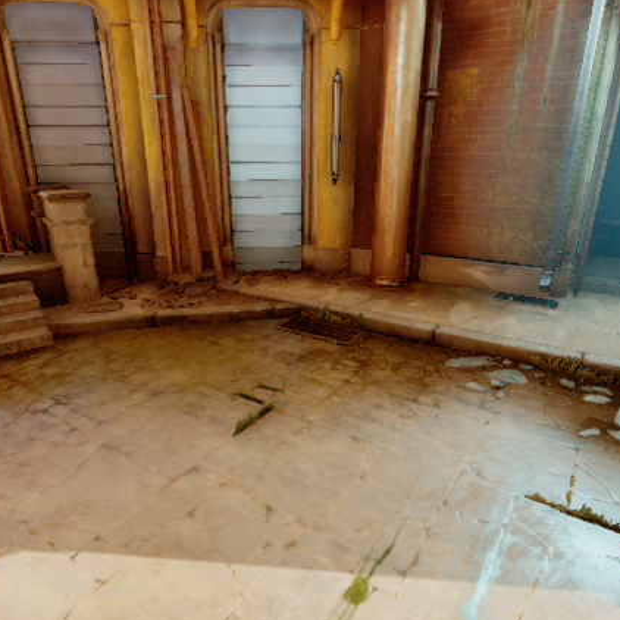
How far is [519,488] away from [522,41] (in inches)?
217

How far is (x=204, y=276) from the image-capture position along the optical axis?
7.33 meters

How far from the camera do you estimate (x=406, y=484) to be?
330cm

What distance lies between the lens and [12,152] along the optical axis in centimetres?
692

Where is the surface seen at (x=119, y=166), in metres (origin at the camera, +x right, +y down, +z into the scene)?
(-2.99, -2.22, 7.28)

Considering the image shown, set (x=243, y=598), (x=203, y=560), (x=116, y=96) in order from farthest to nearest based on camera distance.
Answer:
(x=116, y=96) > (x=203, y=560) > (x=243, y=598)

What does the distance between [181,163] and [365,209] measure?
2963 millimetres

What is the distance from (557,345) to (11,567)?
5225mm

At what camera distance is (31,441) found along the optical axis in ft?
12.1

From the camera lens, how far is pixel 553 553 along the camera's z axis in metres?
2.76

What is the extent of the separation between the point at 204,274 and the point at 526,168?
4.80 metres

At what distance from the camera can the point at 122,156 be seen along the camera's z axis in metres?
7.21

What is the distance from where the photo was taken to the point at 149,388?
454 centimetres

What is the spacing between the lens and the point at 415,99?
254 inches

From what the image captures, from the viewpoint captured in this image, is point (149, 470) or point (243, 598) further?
point (149, 470)

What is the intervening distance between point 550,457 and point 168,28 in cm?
687

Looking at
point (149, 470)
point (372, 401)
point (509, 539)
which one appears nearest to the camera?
point (509, 539)

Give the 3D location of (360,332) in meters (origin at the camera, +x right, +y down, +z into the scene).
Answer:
(0.62, 0.30, 5.92)

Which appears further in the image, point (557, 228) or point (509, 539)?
point (557, 228)

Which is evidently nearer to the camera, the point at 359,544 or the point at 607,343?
the point at 359,544

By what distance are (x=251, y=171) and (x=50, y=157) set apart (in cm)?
312

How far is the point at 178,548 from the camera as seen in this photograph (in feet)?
8.89

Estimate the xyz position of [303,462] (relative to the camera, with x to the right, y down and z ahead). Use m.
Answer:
(-0.06, 1.15, 3.51)
